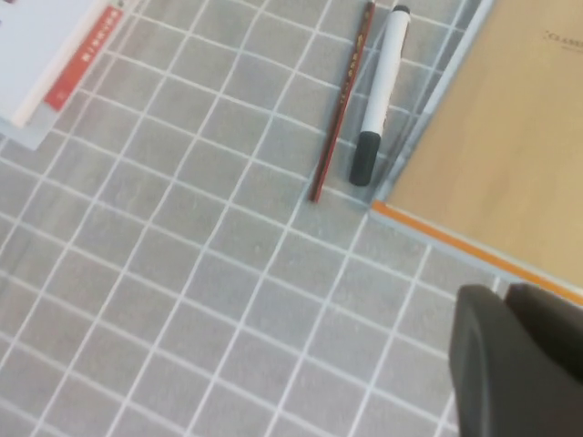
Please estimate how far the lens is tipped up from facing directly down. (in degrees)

19

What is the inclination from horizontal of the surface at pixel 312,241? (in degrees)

0

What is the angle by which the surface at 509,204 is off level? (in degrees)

3

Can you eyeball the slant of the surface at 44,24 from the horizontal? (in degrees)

2

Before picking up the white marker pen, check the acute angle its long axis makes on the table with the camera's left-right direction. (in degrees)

76

